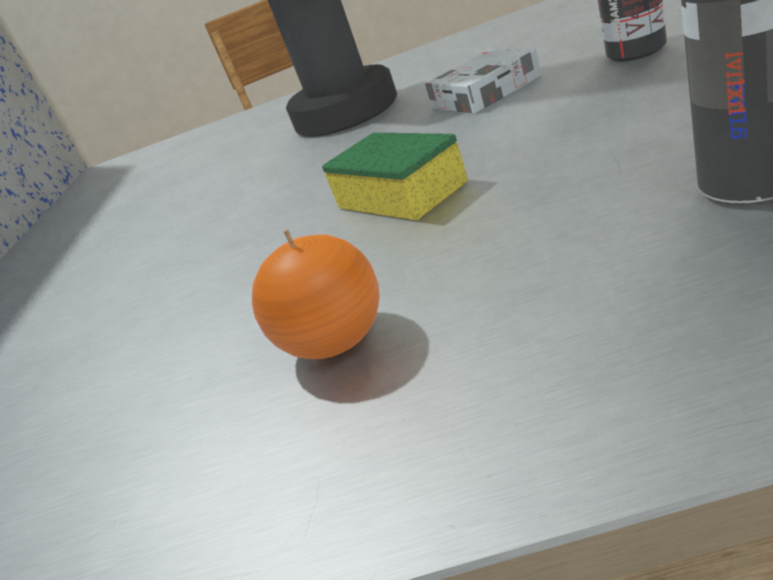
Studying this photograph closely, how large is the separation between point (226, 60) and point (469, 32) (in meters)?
1.427

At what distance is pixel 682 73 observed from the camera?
1.720 feet

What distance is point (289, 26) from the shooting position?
67.2cm

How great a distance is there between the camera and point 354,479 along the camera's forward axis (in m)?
0.273

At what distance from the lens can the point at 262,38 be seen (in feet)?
6.974

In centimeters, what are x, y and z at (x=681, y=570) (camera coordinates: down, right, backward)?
(44.2, 46.5, -102.9)

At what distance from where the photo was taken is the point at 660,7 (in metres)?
0.567

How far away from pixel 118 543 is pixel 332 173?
30.2 centimetres

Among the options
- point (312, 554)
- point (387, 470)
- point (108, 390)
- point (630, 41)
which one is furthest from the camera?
point (630, 41)

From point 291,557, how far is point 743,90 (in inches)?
11.44

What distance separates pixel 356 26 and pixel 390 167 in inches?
142.38

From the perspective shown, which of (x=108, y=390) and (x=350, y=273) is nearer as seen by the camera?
(x=350, y=273)

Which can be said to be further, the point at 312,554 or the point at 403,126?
the point at 403,126

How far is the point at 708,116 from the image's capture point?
1.077ft

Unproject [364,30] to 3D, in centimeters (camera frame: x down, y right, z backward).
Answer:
(-150.5, -12.8, -378.9)

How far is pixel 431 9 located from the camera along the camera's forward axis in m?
3.840

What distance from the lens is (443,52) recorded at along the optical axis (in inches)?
33.27

